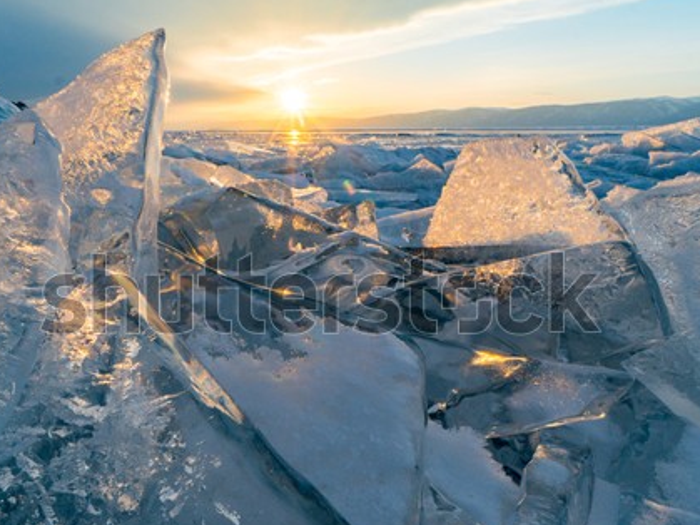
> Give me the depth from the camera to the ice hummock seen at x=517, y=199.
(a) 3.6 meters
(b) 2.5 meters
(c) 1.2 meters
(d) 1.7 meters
d
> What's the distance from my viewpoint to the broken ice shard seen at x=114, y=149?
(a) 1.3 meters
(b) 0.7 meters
a
